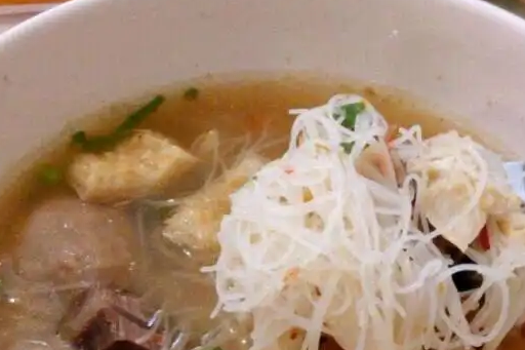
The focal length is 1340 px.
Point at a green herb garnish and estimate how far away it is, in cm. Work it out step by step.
Pixel: (118, 130)
Edge pixels: (81, 149), (163, 101)
Size in pixels = sqrt((163 - 81)**2 + (149 - 101)**2) = 95 px
True size ~ 2.6 cm
Distance = focal length * true size / size in pixels = 1340 * 2.6 / 95 = 36.7 cm
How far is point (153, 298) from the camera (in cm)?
34.9
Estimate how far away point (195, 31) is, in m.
0.361
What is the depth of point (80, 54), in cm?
35.0
